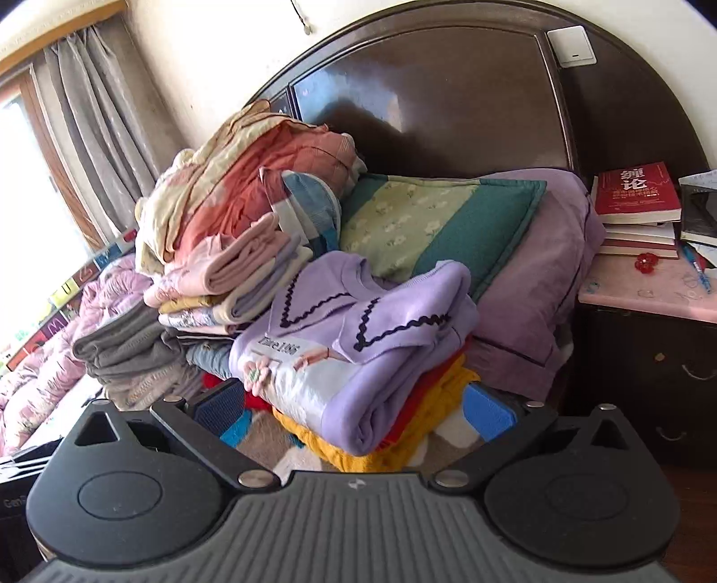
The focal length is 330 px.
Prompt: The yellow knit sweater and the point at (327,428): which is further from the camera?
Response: The yellow knit sweater

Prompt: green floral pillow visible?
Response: Yep

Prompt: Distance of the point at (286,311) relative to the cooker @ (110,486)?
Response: Not in frame

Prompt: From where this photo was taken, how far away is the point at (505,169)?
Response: 56.5 cm

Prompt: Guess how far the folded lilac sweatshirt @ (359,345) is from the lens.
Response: 27.6 cm

